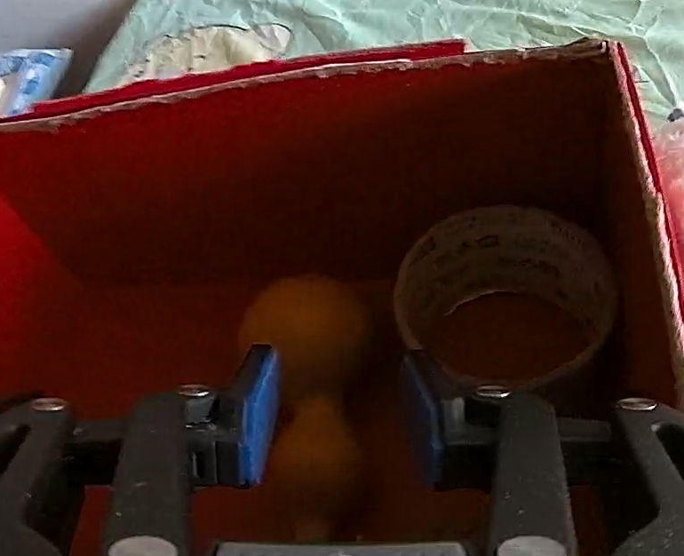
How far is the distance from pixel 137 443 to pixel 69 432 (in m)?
0.01

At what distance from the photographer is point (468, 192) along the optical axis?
0.22 m

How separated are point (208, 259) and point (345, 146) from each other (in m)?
0.09

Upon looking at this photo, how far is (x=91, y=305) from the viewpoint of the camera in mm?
295

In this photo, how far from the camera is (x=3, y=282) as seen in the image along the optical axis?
26.3 cm

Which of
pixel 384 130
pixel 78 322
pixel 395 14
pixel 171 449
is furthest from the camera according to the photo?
pixel 395 14

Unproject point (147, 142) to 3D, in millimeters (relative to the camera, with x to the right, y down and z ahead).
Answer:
(-69, -47, 223)

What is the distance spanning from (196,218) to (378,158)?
8.0 centimetres

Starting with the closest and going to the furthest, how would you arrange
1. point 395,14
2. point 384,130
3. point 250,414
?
point 250,414
point 384,130
point 395,14

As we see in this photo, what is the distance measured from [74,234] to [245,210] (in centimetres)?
8.6

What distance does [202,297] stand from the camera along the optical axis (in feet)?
0.92

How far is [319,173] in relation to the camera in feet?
0.74

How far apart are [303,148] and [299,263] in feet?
0.20

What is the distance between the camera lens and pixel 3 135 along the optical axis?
0.23 meters

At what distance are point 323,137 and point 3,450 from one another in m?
0.16

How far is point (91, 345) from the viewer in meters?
0.28

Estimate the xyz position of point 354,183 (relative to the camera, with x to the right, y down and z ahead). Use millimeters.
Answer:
(5, -33, 227)

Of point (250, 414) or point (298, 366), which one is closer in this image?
point (250, 414)

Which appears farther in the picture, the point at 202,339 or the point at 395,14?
the point at 395,14

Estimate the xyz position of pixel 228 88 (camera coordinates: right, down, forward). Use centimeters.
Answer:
(-3.7, -6.0, 20.2)

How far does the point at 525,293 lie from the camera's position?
0.24m

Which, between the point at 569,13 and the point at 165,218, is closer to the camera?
the point at 165,218

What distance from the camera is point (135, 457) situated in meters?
0.08
